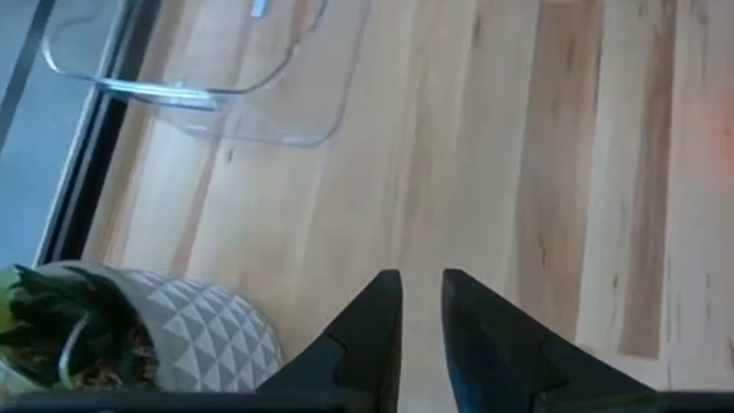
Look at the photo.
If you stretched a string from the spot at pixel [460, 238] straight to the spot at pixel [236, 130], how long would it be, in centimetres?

About 19.1 centimetres.

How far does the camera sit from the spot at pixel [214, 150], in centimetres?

Estimated at 38.2 centimetres.

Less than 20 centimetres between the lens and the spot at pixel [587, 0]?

No

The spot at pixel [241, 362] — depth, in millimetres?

Estimated at 265 millimetres.

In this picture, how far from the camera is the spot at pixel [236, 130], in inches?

15.0 inches or so.

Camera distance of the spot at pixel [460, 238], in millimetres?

317 millimetres.

